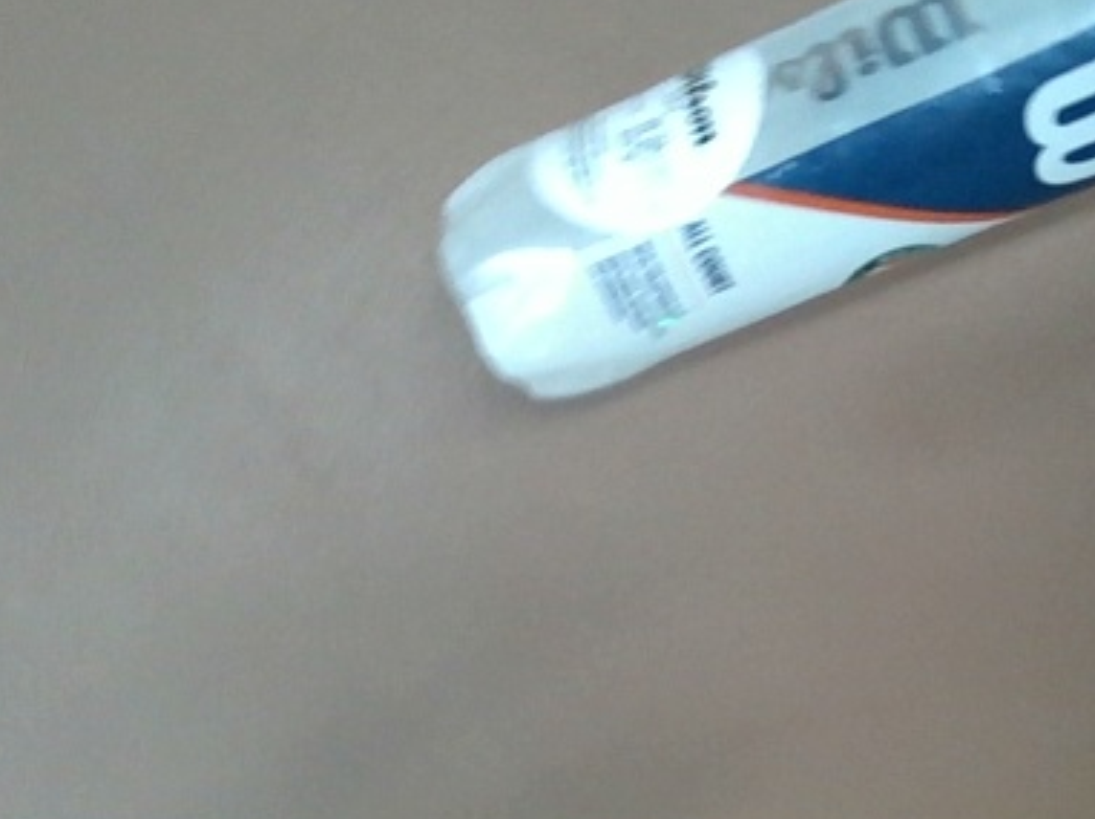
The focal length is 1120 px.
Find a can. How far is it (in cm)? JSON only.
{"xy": [1044, 58], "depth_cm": 27.6}
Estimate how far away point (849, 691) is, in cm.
41.3
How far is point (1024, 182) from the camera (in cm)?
29.5
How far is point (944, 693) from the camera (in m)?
0.41
